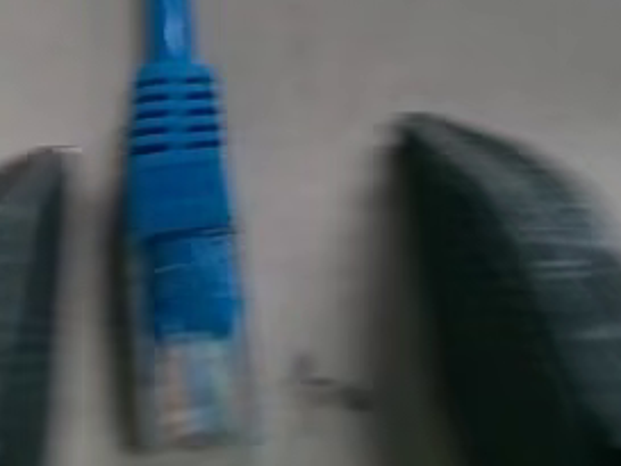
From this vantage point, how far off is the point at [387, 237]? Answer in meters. 0.102m
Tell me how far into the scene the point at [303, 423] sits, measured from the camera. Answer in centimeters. 9.4cm
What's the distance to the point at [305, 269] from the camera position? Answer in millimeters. 101mm
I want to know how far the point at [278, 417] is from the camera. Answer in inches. 3.7in
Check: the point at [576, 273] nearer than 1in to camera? No
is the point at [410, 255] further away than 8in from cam No
